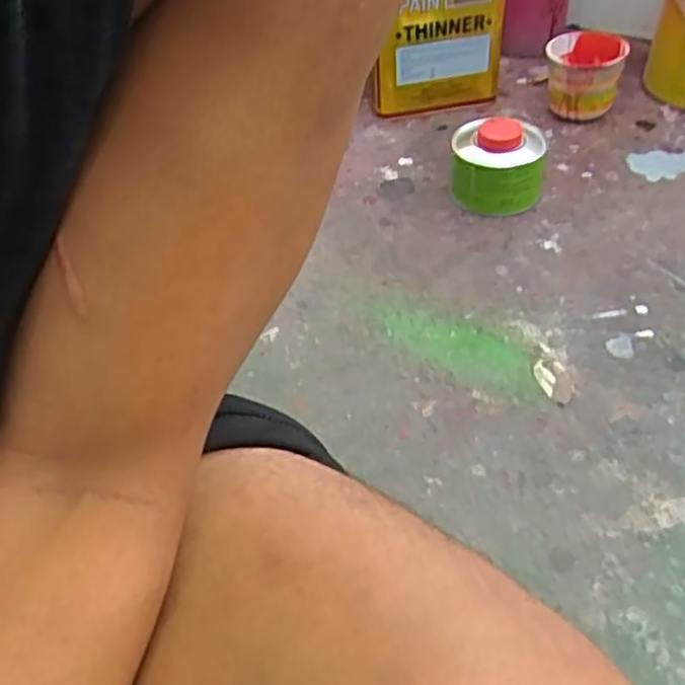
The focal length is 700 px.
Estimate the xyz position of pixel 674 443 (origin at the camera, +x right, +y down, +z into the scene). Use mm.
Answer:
(254, 77, 538)

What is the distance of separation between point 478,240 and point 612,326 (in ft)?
0.553

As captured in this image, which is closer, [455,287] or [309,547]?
[309,547]

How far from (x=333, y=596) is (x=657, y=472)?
384 mm

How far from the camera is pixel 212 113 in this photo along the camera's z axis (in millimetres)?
192

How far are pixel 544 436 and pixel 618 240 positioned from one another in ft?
0.866

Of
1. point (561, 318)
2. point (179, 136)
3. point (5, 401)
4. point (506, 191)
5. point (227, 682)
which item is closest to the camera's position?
point (179, 136)

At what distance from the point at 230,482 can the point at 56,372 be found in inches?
3.80

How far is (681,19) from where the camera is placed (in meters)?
0.842

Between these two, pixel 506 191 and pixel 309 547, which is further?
pixel 506 191

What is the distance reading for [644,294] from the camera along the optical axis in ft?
2.182

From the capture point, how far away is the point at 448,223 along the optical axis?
76.2 cm

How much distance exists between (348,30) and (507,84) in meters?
0.846

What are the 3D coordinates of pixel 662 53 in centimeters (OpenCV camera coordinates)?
(39.0, -35.3, 85.9)

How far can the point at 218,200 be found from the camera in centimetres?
20.4

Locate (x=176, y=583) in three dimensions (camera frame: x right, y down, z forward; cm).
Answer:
(-6.1, 8.8, 25.9)

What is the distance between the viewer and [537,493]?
20.37 inches

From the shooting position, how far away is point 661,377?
0.592m

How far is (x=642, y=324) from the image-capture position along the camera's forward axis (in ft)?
2.082

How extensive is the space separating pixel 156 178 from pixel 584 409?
1.480ft

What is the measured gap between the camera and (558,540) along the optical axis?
0.492 metres

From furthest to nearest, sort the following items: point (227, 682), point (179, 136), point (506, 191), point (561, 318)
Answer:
point (506, 191)
point (561, 318)
point (227, 682)
point (179, 136)
